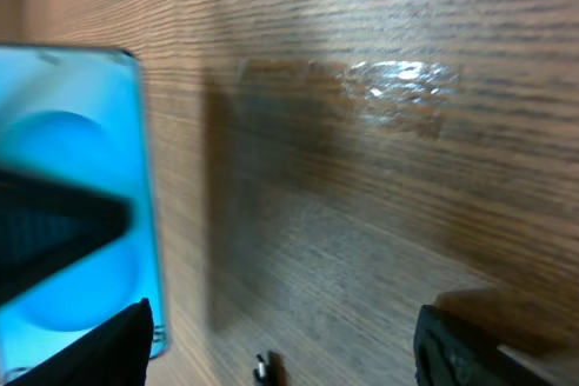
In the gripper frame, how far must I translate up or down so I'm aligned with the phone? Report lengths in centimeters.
3.9 cm up.
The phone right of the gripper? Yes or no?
No.
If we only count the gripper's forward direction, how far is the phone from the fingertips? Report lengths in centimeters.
Approx. 7.1 cm.
